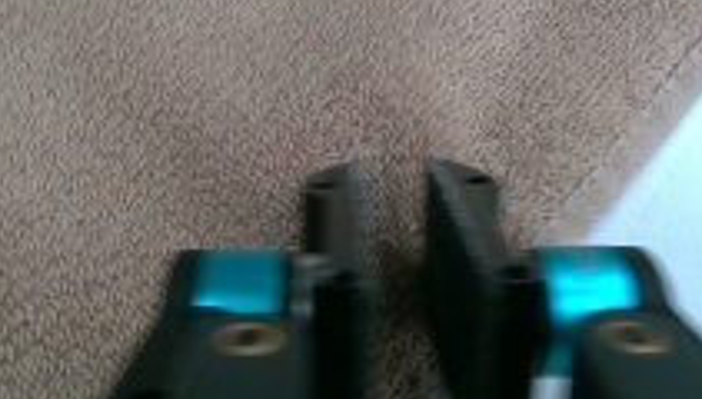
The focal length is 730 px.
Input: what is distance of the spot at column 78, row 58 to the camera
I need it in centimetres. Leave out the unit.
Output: 11.5
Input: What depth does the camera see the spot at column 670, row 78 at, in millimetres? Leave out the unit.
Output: 120
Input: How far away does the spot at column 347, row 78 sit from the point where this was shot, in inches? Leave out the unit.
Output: 4.5
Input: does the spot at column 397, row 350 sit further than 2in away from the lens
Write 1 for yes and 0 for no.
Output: 1
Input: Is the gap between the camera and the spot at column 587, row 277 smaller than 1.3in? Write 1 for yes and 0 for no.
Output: 0
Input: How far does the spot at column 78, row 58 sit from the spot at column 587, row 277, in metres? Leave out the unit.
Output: 0.085
